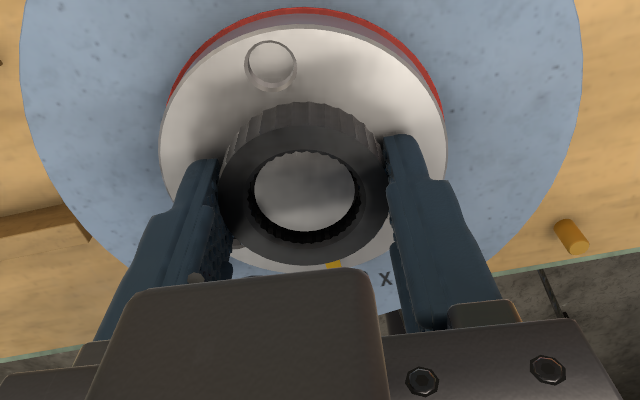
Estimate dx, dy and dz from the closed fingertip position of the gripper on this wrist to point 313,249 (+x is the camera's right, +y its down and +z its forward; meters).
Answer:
(0.003, 0.024, -0.001)

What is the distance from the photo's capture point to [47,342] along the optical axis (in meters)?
0.355

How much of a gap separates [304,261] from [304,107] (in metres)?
0.054

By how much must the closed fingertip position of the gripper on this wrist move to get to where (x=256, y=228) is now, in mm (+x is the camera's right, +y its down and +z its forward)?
(-16, 16, -7)

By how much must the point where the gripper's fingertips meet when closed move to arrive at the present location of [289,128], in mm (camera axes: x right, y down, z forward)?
(-4, -14, -29)

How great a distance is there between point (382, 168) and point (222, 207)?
0.171ft

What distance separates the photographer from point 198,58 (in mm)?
142

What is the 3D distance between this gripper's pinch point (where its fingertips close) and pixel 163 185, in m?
0.060

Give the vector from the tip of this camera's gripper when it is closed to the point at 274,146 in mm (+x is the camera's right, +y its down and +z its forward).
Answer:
(-8, -9, -25)

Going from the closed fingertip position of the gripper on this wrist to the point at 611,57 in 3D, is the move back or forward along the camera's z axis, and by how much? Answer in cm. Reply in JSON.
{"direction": "forward", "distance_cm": 7.3}

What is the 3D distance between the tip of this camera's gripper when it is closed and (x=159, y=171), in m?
0.059

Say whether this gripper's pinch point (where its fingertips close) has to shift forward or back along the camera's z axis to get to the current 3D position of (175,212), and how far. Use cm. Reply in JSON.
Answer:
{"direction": "back", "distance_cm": 3.2}

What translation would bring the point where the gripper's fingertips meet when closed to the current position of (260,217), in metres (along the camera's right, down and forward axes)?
(-0.015, 0.012, -0.004)

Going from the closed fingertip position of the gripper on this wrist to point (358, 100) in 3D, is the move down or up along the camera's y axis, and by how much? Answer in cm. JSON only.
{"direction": "up", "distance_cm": 2.5}

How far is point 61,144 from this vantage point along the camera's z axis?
0.547 ft

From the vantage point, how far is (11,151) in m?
0.256

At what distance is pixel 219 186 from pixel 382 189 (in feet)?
0.166

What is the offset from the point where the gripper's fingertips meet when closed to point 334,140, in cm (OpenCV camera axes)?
(0.9, -1.1, -2.6)

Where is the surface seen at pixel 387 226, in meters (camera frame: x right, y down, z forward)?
(0.026, 0.010, 0.173)

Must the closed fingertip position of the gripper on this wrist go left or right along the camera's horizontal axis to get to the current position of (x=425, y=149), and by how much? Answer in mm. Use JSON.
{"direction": "right", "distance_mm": 41}
